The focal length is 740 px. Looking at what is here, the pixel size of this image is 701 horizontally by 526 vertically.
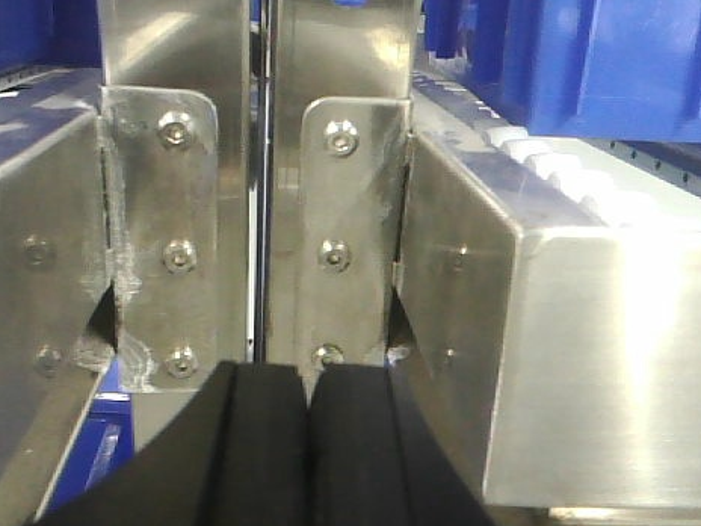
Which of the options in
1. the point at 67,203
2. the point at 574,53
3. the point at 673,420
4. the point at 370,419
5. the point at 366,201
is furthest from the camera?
the point at 574,53

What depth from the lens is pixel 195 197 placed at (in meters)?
0.27

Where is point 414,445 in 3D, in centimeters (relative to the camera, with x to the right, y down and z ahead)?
(0.8, 2.3, 9.4)

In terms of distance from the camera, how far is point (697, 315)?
17.1 centimetres

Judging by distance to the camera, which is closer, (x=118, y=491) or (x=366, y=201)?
(x=118, y=491)

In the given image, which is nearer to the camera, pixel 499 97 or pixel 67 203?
pixel 67 203

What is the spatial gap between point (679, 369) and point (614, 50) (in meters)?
0.29

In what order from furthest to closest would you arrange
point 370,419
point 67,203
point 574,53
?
1. point 574,53
2. point 67,203
3. point 370,419

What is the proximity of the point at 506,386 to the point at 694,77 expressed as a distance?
1.037 ft

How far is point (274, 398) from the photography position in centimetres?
10.4

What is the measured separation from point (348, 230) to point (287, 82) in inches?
2.47

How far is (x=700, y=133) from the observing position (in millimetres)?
426

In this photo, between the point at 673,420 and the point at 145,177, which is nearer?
the point at 673,420

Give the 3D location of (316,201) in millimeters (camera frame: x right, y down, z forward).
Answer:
(-13, -23, 284)

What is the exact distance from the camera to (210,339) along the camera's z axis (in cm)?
30.1

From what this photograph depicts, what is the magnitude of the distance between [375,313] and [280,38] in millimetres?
116

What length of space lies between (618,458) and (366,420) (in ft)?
0.35

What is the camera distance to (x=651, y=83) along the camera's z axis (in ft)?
1.38

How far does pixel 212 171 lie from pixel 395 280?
86 mm

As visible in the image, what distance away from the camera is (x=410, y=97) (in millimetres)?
273

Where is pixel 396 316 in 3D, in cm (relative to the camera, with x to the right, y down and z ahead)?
(1.9, 2.2, 31.3)

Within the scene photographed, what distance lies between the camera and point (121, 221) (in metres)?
0.28

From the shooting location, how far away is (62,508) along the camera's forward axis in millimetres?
70
